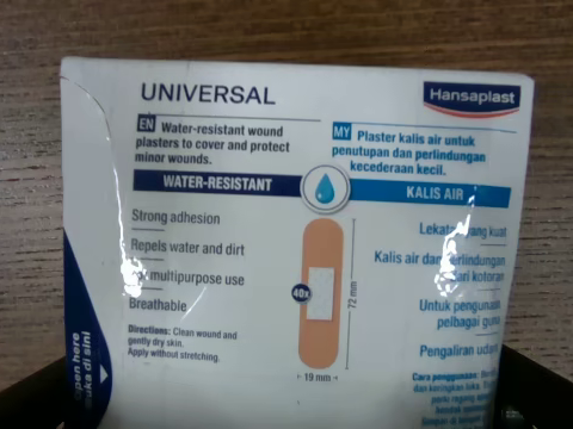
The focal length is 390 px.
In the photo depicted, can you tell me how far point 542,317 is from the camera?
0.10 m

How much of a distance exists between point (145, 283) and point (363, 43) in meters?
0.08

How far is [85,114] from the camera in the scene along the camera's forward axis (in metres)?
0.06

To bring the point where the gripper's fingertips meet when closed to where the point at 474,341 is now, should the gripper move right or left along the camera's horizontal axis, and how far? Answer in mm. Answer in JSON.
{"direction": "right", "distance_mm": 27}

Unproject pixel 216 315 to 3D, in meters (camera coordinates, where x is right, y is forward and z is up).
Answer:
(-0.011, 0.064, -0.017)

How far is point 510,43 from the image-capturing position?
9.9cm

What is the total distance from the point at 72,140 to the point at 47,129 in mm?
50

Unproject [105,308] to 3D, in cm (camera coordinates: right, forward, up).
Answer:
(-3.0, 6.6, -1.6)

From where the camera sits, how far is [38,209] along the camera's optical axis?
0.10 m

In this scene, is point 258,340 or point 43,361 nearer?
point 258,340

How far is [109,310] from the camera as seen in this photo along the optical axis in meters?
0.07

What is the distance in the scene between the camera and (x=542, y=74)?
0.10 m

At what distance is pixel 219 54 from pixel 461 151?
0.225 feet

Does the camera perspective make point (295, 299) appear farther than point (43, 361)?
No

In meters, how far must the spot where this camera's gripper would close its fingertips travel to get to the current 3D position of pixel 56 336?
0.07

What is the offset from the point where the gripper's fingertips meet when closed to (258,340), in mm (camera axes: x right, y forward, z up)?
(-9, -31, 14)

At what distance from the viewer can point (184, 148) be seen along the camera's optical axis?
0.06 meters

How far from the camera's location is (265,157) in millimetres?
63

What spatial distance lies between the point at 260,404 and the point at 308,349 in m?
0.01

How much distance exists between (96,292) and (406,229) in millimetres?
52

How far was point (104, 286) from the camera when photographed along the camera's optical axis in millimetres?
65

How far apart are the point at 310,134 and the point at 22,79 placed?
0.09m

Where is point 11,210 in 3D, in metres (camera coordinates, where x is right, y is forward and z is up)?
(-0.073, 0.105, 0.001)
